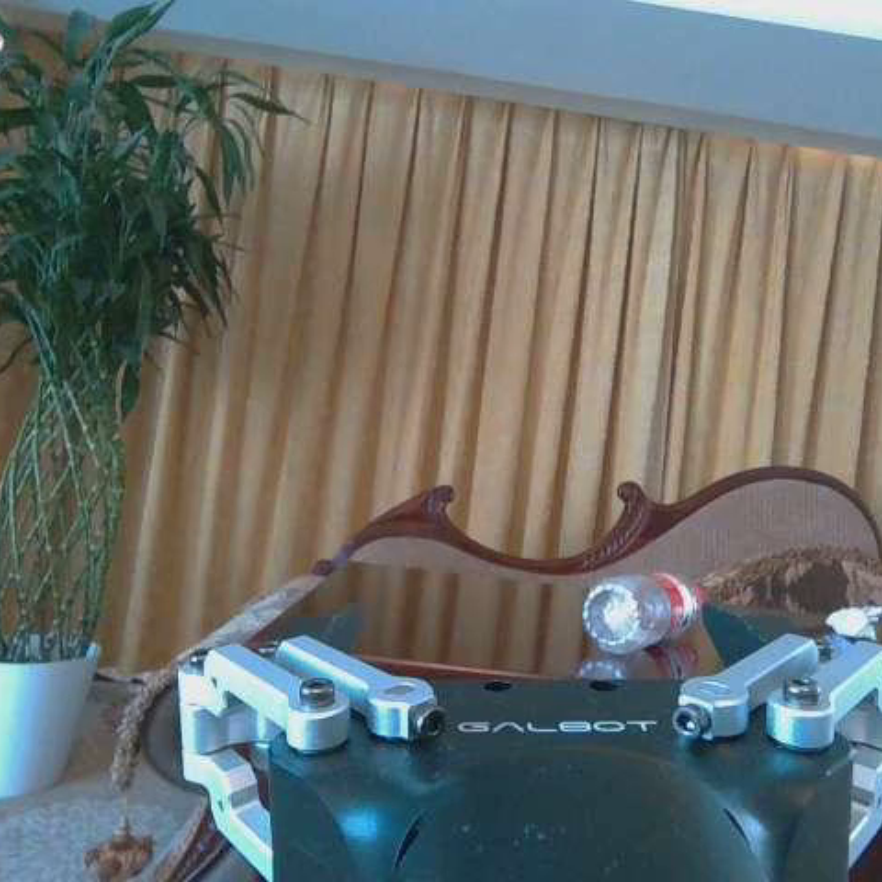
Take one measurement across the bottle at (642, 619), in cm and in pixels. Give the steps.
True size ≈ 6.0 cm
Edges: (640, 576), (644, 648)
Size in the image = sqrt((644 - 640)^2 + (648 - 576)^2) = 72 px
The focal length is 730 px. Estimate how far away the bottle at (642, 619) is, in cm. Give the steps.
Distance = focal length * true size / size in the image = 730 * 6.0 / 72 = 60.8 cm
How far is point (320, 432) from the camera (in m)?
2.662
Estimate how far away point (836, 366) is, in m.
2.808
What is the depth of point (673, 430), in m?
2.741
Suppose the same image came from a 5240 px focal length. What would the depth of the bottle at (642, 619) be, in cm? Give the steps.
Distance = focal length * true size / size in the image = 5240 * 6.0 / 72 = 436.7 cm
